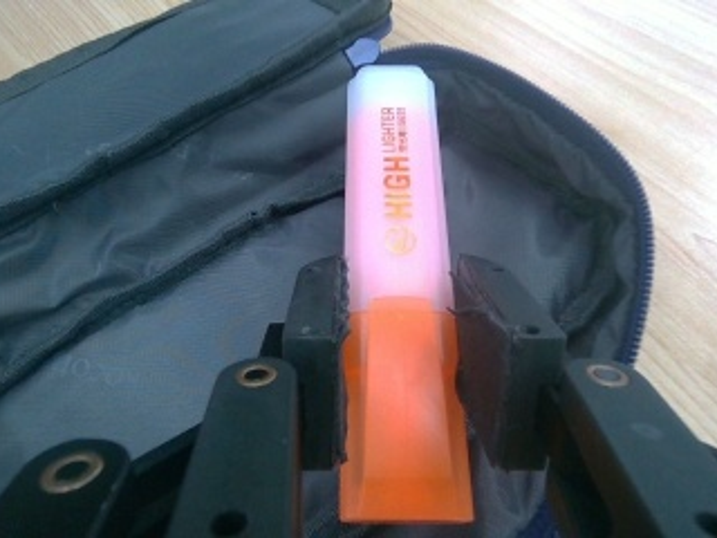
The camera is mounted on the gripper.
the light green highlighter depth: no light green highlighter in view
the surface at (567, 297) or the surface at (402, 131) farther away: the surface at (567, 297)
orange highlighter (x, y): (399, 294)
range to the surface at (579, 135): 14.2 cm
